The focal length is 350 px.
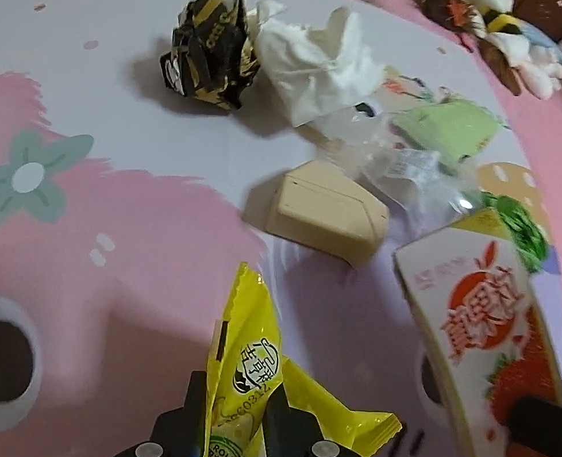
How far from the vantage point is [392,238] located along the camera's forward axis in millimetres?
192

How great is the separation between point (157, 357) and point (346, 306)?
0.09 meters

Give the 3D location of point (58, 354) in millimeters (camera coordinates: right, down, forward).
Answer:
(-92, 50, 119)

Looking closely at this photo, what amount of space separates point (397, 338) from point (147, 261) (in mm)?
126

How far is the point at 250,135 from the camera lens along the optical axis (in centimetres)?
19.7

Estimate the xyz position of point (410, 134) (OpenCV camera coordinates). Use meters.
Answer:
(0.089, -0.067, 0.228)

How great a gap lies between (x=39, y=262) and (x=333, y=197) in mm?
139

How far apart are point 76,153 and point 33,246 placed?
56 mm

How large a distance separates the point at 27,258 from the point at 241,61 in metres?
0.14

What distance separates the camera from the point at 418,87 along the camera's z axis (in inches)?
11.10

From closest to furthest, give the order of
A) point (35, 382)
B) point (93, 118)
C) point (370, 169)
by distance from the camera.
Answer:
1. point (35, 382)
2. point (93, 118)
3. point (370, 169)

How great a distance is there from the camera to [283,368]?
102 millimetres

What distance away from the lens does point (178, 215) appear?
162 millimetres

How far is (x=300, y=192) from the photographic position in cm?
16.1

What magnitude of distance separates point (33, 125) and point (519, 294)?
25.3cm

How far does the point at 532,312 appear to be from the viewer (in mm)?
105

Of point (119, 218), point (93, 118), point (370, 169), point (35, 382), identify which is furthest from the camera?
point (370, 169)

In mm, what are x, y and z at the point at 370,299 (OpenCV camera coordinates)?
(45, 34, 171)

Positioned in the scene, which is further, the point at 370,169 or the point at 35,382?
the point at 370,169

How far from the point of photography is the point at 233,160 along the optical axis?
185 mm

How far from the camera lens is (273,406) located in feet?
0.27

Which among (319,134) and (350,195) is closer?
(350,195)

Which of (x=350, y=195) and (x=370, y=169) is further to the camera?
(x=370, y=169)
